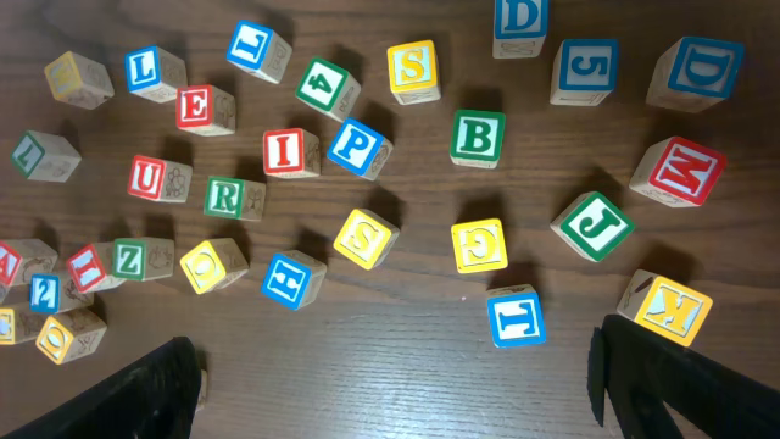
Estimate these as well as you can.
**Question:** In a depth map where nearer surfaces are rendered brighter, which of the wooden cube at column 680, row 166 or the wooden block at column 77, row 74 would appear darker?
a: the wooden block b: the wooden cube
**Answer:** a: the wooden block

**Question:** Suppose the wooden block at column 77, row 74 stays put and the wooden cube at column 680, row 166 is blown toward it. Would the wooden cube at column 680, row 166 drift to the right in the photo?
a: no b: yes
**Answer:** a: no

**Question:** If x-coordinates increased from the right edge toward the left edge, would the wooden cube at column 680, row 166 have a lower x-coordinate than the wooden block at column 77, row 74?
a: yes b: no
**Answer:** a: yes

